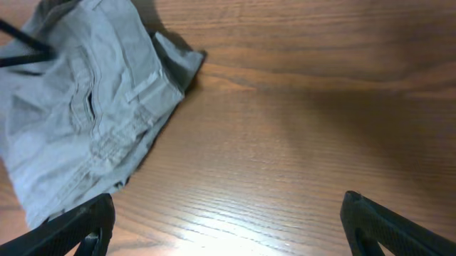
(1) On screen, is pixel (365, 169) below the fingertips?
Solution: no
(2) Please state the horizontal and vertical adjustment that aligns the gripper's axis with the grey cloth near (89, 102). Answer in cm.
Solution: left by 18.1 centimetres and down by 2.4 centimetres
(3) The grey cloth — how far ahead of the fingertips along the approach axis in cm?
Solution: 21.5 centimetres
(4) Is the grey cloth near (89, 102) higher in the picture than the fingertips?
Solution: yes
